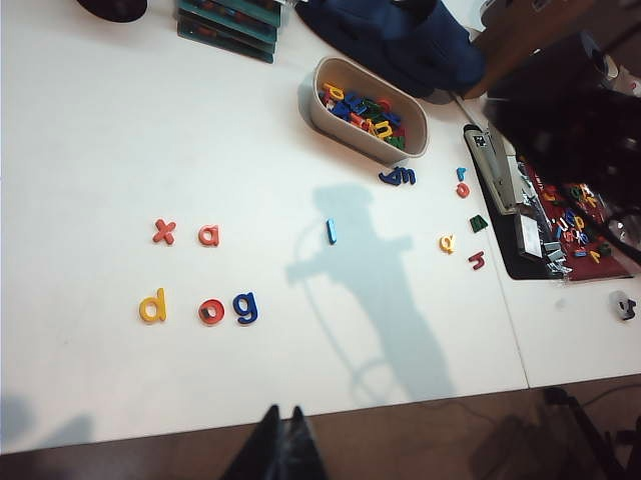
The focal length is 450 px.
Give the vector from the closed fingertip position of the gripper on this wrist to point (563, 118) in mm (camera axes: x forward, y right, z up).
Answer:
(196, 158, 116)

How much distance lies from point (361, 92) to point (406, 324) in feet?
1.137

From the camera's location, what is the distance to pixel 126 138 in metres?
0.495

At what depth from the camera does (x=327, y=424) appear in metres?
1.248

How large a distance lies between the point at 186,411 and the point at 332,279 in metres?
0.218

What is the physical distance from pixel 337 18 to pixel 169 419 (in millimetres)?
590

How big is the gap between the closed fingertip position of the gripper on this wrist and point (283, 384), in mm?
398

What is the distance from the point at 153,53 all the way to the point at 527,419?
63.94 inches

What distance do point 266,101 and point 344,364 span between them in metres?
0.356

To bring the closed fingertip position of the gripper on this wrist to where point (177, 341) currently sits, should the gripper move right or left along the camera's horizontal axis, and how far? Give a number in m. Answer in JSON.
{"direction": "left", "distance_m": 0.137}

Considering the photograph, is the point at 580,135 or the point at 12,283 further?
the point at 12,283

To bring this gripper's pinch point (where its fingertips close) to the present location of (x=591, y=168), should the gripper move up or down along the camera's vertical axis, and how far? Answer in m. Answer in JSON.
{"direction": "up", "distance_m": 0.082}

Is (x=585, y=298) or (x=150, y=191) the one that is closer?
(x=150, y=191)

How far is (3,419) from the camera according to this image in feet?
1.170

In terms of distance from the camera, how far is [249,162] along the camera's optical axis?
561 millimetres

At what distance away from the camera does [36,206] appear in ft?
1.402

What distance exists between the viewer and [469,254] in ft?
2.255

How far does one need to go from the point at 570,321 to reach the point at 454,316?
25.0 cm

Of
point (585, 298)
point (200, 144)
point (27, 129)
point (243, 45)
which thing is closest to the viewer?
point (27, 129)

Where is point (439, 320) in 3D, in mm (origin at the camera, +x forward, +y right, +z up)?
(610, 148, -106)

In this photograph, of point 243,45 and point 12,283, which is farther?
point 243,45

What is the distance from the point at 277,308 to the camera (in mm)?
505

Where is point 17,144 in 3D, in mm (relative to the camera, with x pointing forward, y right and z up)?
(440, -300, 94)

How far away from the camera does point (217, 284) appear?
481 mm

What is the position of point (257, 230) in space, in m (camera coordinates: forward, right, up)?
(0.530, -0.083, 0.013)

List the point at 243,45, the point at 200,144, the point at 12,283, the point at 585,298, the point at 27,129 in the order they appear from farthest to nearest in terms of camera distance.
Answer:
the point at 585,298
the point at 243,45
the point at 200,144
the point at 27,129
the point at 12,283

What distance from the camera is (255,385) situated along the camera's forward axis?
0.461m
